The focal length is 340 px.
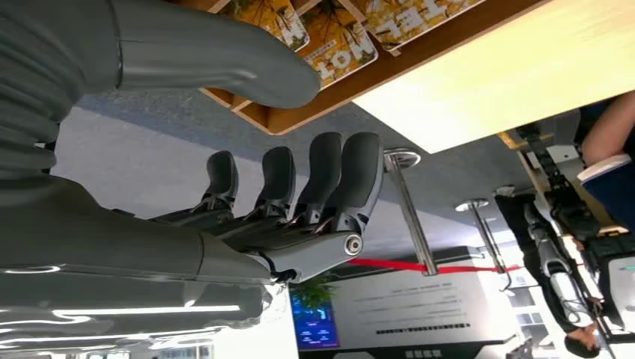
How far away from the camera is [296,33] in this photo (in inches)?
7.17
